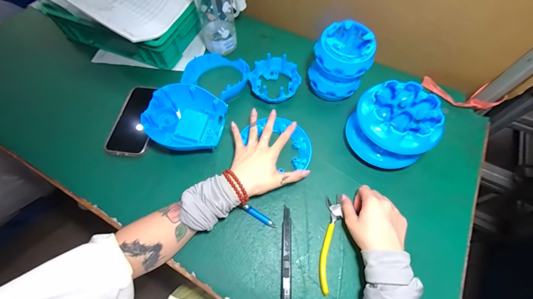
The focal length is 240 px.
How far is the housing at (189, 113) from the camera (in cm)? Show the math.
Edges: (140, 119), (225, 119)
Actual size ~ 16.1 cm
Size in pixels = 225 - 140 = 85 px
Depth = focal length * actual size / size in pixels = 240 * 16.1 / 85 = 45.5 cm
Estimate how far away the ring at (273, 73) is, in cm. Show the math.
Edges: (248, 78), (301, 78)
Actual size ~ 11.4 cm
Size in pixels = 301 - 248 = 53 px
Depth = focal length * actual size / size in pixels = 240 * 11.4 / 53 = 51.6 cm
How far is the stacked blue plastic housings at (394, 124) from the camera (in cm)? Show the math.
Edges: (345, 125), (444, 125)
Actual size ~ 17.6 cm
Size in pixels = 444 - 345 = 99 px
Depth = focal length * actual size / size in pixels = 240 * 17.6 / 99 = 42.7 cm
